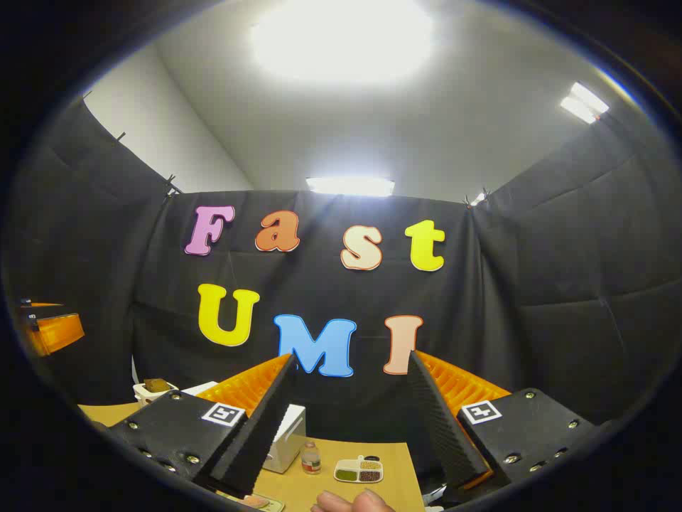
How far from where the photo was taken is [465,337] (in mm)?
775

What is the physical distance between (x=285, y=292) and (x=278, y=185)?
9.538ft

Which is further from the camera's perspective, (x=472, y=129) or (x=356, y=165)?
(x=356, y=165)

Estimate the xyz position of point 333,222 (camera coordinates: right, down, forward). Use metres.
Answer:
(-0.036, -0.179, 1.077)

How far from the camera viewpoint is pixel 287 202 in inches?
45.00

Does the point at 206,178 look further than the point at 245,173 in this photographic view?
No

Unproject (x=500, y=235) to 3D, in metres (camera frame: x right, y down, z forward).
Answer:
(0.674, -0.103, 0.791)

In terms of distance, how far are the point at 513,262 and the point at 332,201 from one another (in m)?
0.896

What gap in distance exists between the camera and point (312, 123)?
80.69 inches

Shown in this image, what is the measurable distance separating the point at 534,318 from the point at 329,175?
306.2 cm

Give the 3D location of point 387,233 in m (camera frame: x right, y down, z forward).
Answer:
(0.218, -0.120, 1.046)

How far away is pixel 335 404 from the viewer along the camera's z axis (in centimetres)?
73.1

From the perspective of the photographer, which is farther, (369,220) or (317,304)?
(369,220)

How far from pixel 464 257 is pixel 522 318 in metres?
0.465

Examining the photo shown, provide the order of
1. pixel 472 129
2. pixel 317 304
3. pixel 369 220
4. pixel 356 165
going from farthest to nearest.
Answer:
1. pixel 356 165
2. pixel 472 129
3. pixel 369 220
4. pixel 317 304

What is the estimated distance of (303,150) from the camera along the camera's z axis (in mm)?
2525

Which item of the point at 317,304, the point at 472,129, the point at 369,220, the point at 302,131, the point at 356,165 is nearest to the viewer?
the point at 317,304

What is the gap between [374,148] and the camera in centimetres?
239.7

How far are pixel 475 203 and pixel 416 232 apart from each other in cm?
50.4

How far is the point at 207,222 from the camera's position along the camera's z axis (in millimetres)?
1097

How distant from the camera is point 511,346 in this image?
556 mm

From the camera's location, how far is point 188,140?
69.62 inches

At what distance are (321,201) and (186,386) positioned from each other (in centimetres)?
131.6
